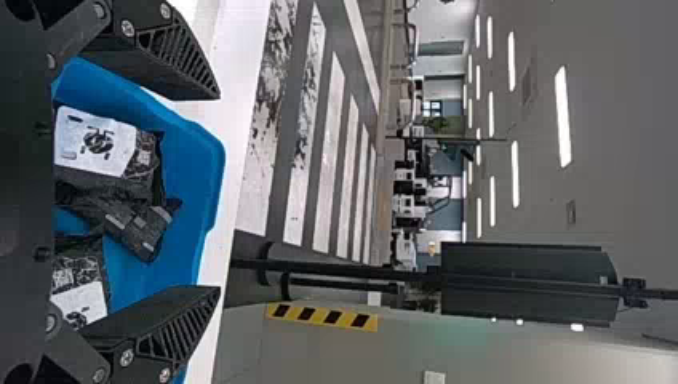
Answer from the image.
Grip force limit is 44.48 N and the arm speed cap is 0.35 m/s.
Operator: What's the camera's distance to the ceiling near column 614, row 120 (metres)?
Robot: 3.17
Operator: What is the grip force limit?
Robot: The grip force limit is 44.48 N.
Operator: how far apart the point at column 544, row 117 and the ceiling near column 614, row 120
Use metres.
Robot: 2.10
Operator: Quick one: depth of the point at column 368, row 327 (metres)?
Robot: 2.27
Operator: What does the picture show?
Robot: A sideways view from a gripper of packets in a blue bin, with a large indoor space, a striped floor and long ceiling lights beyond.
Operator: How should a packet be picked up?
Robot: Gently, by an exposed edge.
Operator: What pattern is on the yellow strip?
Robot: Black and yellow hazard stripes.
